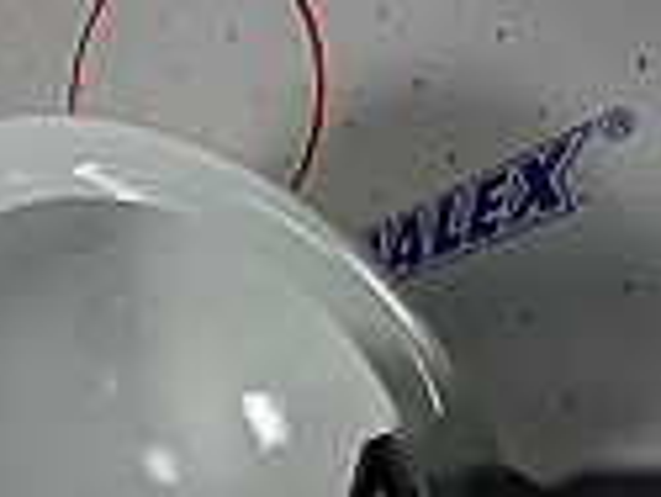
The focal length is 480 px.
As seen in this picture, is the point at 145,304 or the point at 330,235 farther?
the point at 145,304

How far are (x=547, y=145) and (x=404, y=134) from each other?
0.04 metres

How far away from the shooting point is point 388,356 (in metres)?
0.09

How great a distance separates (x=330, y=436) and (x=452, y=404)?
0.06 m

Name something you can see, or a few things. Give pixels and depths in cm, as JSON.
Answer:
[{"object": "white bowl", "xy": [145, 346], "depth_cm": 14.9}]

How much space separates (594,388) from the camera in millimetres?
124

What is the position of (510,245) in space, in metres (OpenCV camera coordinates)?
(0.050, -0.001, 0.131)

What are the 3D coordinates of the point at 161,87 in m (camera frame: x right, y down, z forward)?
(-0.064, -0.061, 0.183)

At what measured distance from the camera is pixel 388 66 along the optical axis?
5.60 inches

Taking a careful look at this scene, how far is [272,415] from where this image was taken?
14.5 cm

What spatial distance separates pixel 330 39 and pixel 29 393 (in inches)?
5.65

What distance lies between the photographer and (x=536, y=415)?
5.20 inches

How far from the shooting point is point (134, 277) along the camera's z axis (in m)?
0.14

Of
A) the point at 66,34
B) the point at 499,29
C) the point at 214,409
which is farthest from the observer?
the point at 66,34

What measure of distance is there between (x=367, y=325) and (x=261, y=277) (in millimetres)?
47

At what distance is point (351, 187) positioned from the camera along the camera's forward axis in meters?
0.15

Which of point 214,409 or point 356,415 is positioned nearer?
point 356,415

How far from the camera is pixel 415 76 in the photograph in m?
0.14
